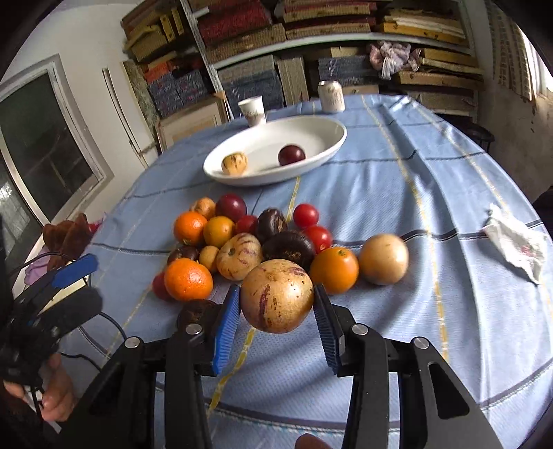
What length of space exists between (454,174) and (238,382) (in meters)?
0.350

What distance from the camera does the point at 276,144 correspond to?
403 millimetres

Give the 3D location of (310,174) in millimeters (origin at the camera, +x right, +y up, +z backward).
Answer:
(47, 89, -298)

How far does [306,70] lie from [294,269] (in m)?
1.531

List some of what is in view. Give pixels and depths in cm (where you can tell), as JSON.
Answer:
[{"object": "counter", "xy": [432, 193], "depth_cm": 20.1}, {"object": "striped yellow melon", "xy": [277, 296], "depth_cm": 10.7}, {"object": "orange tomato", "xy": [334, 270], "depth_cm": 14.7}, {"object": "crumpled tissue", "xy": [517, 242]}, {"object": "tan round fruit", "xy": [384, 259], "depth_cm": 14.7}]

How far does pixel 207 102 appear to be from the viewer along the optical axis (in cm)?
122.0

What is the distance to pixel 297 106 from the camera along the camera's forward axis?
0.596 meters

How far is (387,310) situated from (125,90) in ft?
6.212

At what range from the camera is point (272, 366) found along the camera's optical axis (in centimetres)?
12.8

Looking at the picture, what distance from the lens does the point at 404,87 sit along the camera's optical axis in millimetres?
906

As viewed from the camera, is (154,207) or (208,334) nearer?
(208,334)

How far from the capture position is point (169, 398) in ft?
0.138

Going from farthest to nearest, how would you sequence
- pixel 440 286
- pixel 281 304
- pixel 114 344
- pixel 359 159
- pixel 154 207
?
pixel 154 207
pixel 359 159
pixel 114 344
pixel 440 286
pixel 281 304

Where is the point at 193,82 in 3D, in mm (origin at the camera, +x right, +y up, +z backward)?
(-625, 1140, -1190)

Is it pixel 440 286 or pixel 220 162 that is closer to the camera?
pixel 440 286

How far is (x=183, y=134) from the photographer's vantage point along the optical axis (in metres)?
1.344

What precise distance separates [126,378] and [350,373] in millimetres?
80

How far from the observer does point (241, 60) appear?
3.442ft
